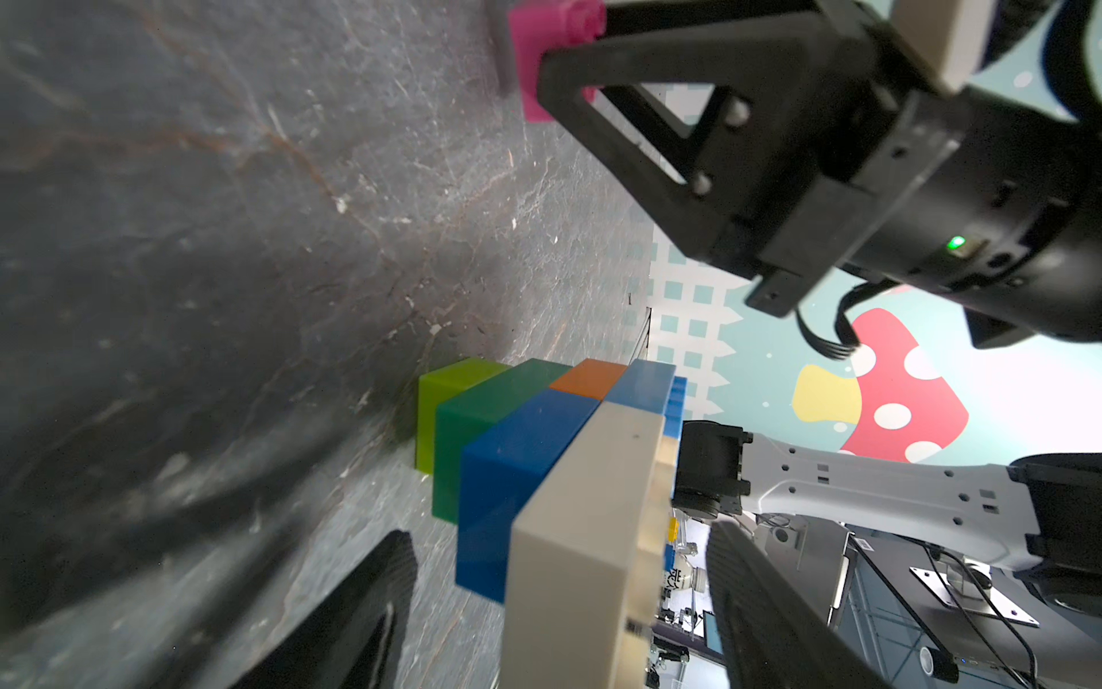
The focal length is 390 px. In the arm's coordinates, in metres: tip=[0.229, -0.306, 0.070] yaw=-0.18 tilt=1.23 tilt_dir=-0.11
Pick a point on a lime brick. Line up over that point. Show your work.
Lime brick: pixel (449, 381)
Where the gripper would land: (373, 491)
Offset right in the picture ≈ 0.029 m
Offset up in the picture ≈ 0.020 m
Picture right, in the arm's axes = (cos(yaw), sin(yaw)) = (cos(-0.18), sin(-0.18)) = (0.984, -0.179)
Picture up, in the arm's axes = (-sin(yaw), cos(yaw)) = (0.179, 0.984)
Move = offset right × picture right + offset up × picture up = 0.029 × (0.984, -0.179) + 0.020 × (0.179, 0.984) = (0.032, 0.014) m
Goal = tip + move = (0.229, -0.306) + (0.032, 0.014) = (0.261, -0.292) m
Distance to move = √(0.032² + 0.014²) = 0.035 m
Lined up before the move (within 0.02 m)? 0.035 ≥ 0.02, so no
